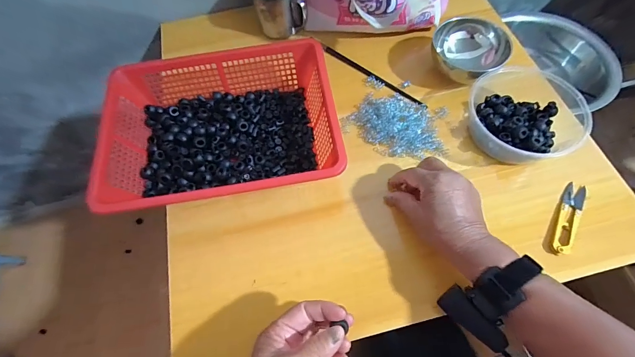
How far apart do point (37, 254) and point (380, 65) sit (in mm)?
1113

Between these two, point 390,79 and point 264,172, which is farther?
point 390,79

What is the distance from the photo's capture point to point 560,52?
0.691 meters

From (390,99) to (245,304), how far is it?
34.7 cm

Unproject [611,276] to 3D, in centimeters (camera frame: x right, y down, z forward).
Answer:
(57.1, 19.1, 61.7)

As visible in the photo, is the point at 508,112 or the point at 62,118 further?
the point at 62,118

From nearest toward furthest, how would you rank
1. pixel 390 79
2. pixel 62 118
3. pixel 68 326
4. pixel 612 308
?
pixel 390 79 < pixel 612 308 < pixel 62 118 < pixel 68 326

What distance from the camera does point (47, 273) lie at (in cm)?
95.5

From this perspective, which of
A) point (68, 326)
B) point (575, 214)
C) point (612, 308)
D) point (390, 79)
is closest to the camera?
point (575, 214)

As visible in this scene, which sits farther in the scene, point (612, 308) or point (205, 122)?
point (612, 308)

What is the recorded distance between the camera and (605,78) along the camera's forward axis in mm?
641

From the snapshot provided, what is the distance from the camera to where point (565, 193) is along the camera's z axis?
0.415 metres

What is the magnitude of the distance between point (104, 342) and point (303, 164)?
82.3 centimetres

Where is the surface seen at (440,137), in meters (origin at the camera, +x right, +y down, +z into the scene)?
(0.177, -0.058, 0.455)

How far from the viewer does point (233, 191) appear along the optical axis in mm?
375

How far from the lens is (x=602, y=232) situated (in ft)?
1.251

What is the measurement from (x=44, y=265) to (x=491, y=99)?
123.9 cm

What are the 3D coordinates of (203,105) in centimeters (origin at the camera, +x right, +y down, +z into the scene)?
(-17.4, -11.1, 48.3)

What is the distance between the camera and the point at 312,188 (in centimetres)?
44.1

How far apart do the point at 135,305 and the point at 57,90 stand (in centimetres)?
59.1

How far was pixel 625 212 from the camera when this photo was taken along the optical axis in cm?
39.2

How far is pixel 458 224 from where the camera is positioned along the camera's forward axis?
0.330 meters

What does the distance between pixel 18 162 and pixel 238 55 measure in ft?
2.516
